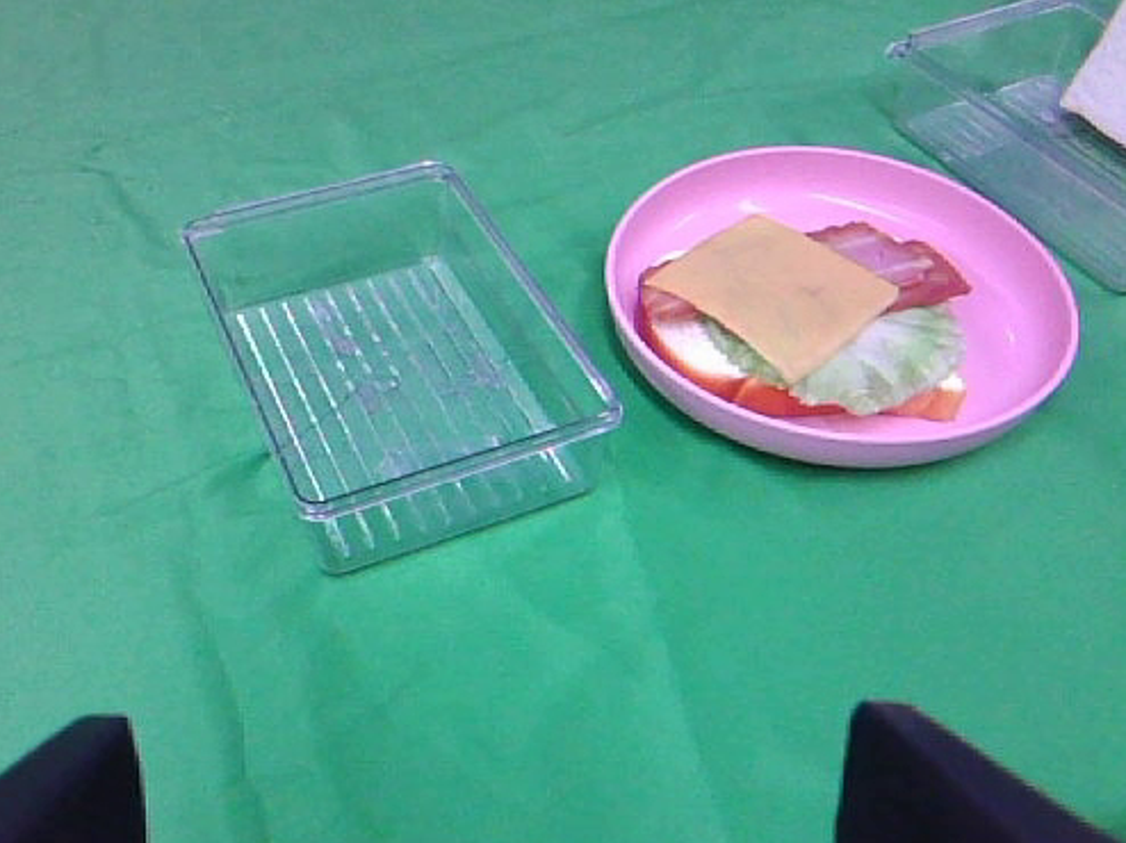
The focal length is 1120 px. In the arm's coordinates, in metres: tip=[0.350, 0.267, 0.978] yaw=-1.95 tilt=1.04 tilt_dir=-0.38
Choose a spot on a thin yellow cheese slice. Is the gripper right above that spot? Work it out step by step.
Thin yellow cheese slice: at (769, 281)
Going straight down, the gripper lands: below the picture
Gap right in the picture ≈ 0.132 m
Gap up in the picture ≈ 0.341 m
Picture right, in the arm's axes = (cos(yaw), sin(yaw)) = (cos(-1.95), sin(-1.95)) = (-0.370, -0.929)
Picture up, in the arm's axes = (-sin(yaw), cos(yaw)) = (0.929, -0.370)
Move = gap right × picture right + gap up × picture up = 0.132 × (-0.370, -0.929) + 0.341 × (0.929, -0.370) = (0.268, -0.249) m
Target = tip + move = (0.350, 0.267) + (0.268, -0.249) = (0.618, 0.018) m
Distance to move = √(0.268² + (-0.249)²) = 0.366 m
Lined up (within 0.02 m)? 0.366 ≥ 0.02, so no
